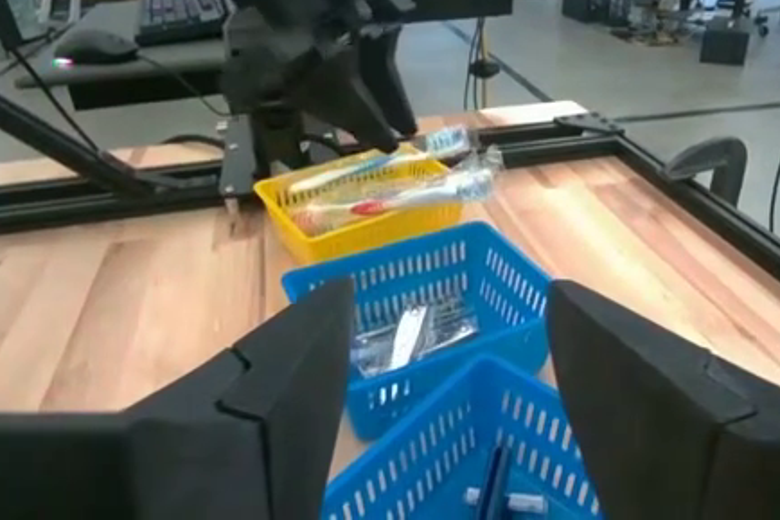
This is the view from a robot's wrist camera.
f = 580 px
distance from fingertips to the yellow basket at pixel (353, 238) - 32.4 cm
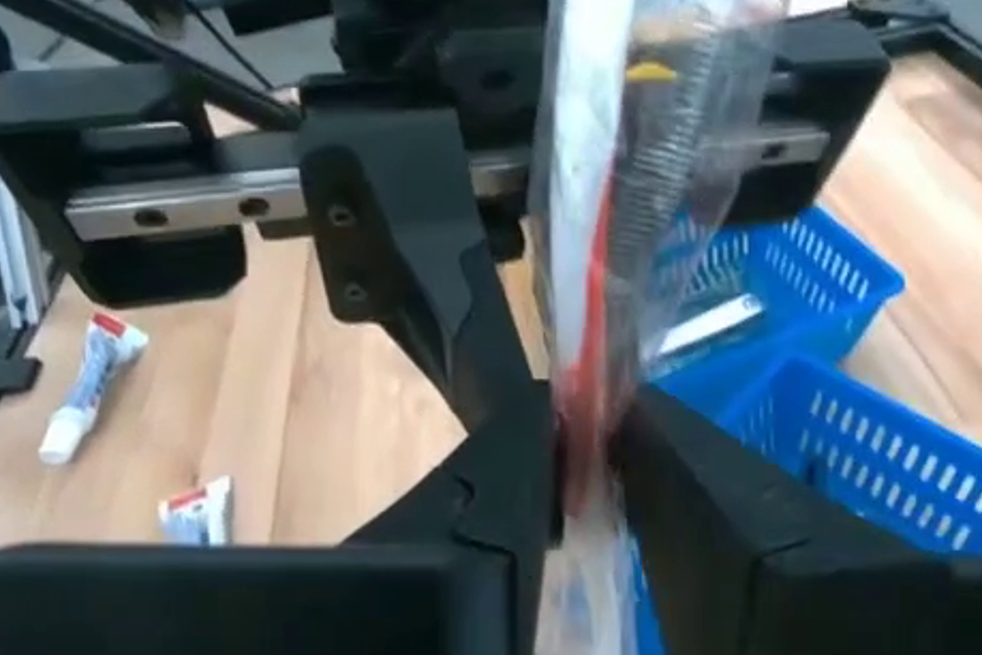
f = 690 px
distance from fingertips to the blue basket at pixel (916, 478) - 23.4 cm
